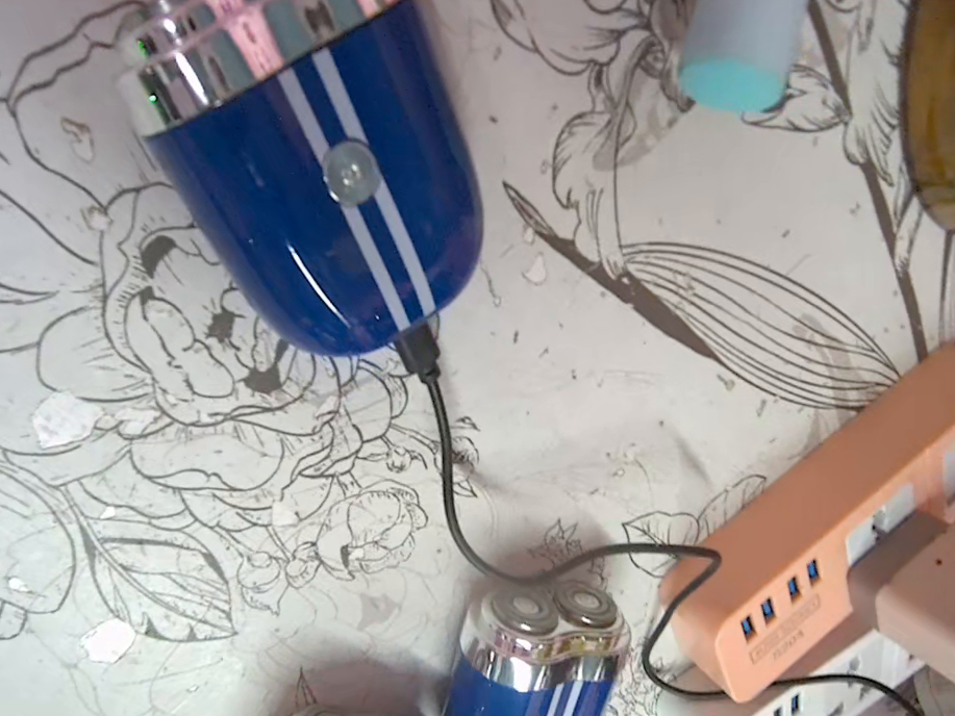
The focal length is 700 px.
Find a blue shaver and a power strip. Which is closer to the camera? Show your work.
Blue shaver: pixel (283, 87), depth ~ 12.0 cm
Power strip: pixel (935, 443), depth ~ 25.7 cm
Depths: 12.0 < 25.7
Closer to the camera: blue shaver
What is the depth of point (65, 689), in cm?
18.0
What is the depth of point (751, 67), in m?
0.158
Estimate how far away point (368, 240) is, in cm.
13.8
